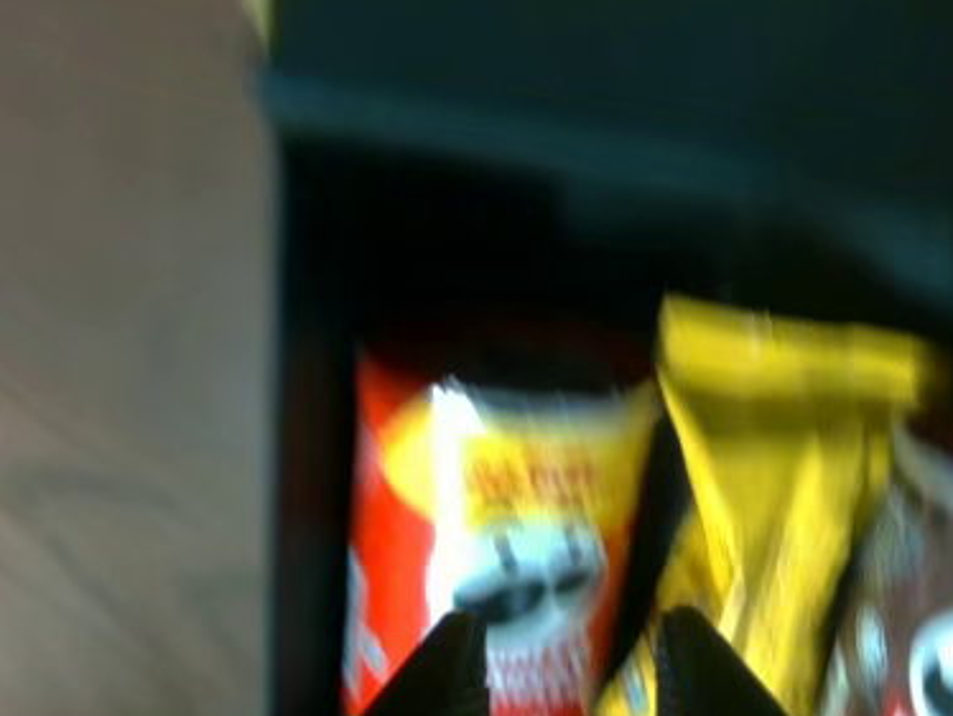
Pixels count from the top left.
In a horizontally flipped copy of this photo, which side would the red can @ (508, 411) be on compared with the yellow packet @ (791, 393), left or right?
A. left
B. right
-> B
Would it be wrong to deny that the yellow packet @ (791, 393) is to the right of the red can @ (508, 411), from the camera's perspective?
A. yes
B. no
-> A
